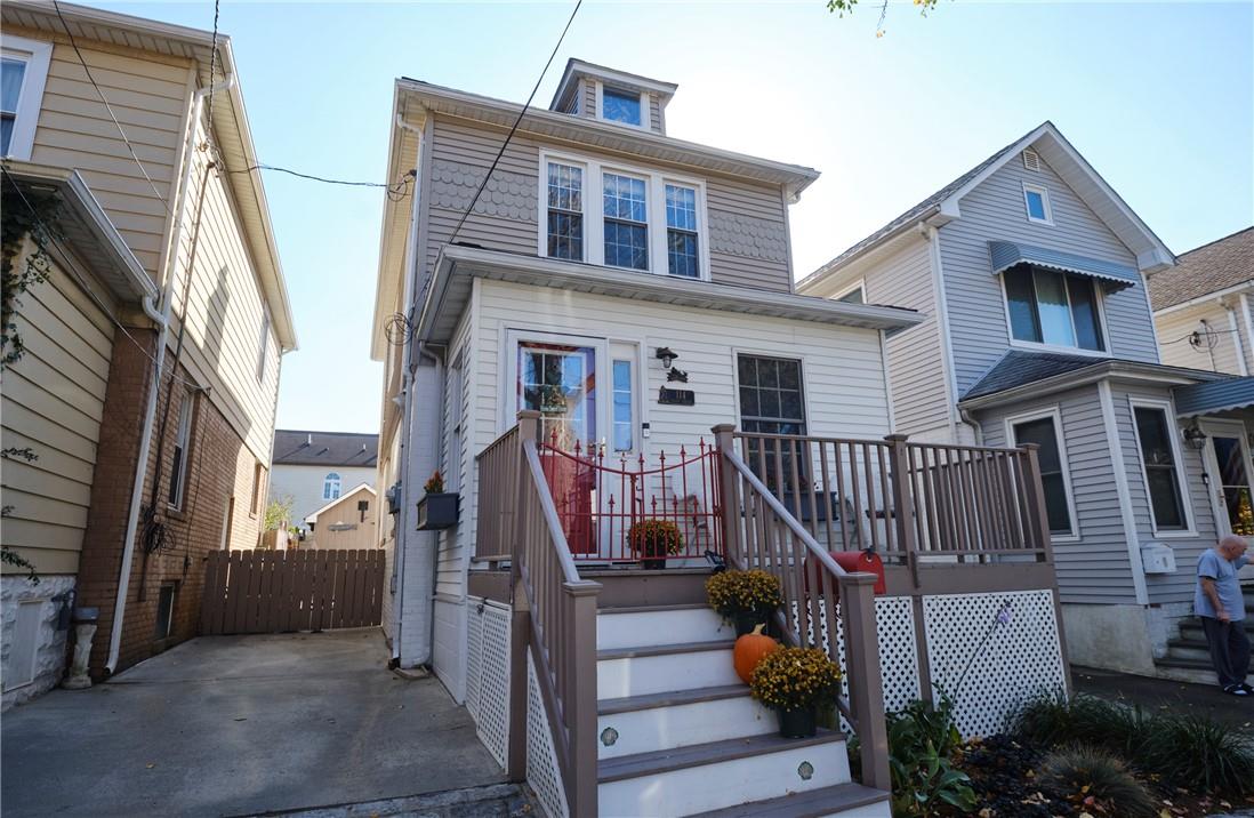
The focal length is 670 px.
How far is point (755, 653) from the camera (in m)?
3.969
